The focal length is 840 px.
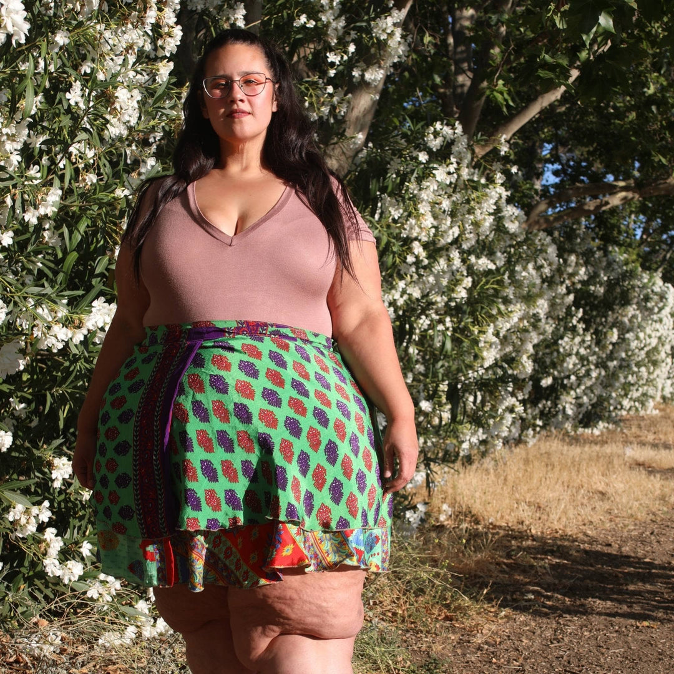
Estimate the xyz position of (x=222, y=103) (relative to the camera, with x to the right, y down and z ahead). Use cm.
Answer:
(-26, -53, 191)

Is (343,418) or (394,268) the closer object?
(343,418)

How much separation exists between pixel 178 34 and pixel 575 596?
3457 mm

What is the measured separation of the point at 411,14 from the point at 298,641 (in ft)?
19.2

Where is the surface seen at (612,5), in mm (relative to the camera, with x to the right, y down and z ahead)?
(985, -1186, 3016)

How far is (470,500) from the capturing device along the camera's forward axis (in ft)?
20.3

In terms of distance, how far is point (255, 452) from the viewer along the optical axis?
1.63m

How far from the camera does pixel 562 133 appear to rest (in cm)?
1044

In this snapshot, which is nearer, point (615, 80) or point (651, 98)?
point (615, 80)

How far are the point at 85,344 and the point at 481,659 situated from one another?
2.14 metres

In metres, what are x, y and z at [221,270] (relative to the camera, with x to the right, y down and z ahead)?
(-0.24, -0.14, 1.74)

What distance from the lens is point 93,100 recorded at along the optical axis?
3008 millimetres

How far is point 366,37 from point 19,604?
316cm

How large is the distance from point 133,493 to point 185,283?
441 millimetres

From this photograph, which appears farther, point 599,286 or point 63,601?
point 599,286

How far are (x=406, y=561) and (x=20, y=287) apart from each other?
250cm

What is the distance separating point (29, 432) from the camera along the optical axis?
299 cm

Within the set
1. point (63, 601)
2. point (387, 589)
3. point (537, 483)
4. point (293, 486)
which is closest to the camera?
point (293, 486)

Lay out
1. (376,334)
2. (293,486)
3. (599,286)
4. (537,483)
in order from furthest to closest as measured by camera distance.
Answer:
(599,286) > (537,483) > (376,334) > (293,486)

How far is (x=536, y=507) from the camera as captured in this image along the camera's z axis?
6418 mm

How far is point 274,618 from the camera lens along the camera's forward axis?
1.70 metres

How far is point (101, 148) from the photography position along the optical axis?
3.04 m

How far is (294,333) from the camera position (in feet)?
5.78
